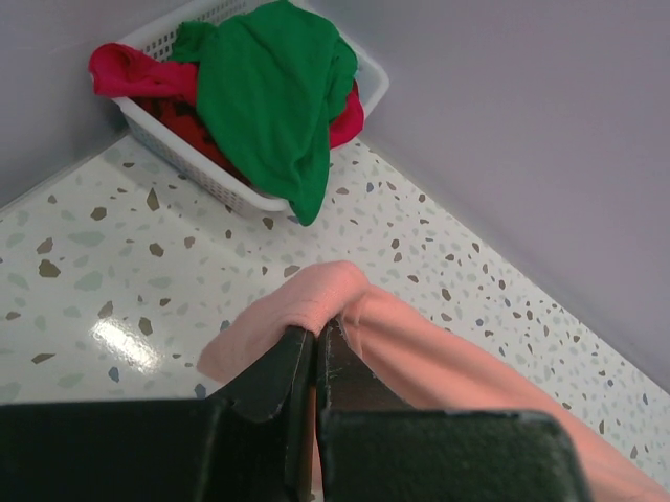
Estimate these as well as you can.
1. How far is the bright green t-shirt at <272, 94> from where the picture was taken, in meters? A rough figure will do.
0.49
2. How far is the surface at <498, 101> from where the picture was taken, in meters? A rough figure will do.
0.58
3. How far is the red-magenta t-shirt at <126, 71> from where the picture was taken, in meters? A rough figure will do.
0.44
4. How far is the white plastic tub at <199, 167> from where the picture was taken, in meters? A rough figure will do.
0.43
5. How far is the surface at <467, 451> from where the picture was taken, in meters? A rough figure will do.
0.03
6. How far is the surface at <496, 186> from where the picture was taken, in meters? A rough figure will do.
0.68
